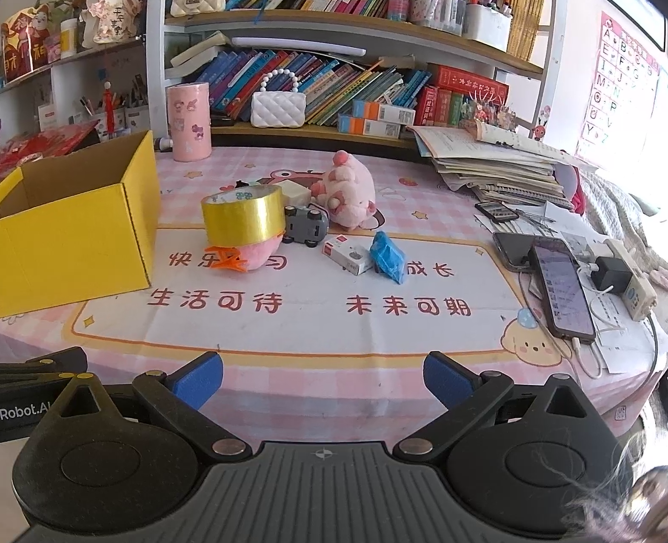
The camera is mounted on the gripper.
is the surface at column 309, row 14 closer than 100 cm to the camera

yes

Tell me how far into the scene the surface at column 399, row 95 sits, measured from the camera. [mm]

707

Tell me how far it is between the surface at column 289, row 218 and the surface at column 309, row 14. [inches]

20.6

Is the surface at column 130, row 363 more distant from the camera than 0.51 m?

no

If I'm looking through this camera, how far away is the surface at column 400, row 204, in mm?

517

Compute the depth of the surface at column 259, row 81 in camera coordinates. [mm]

648

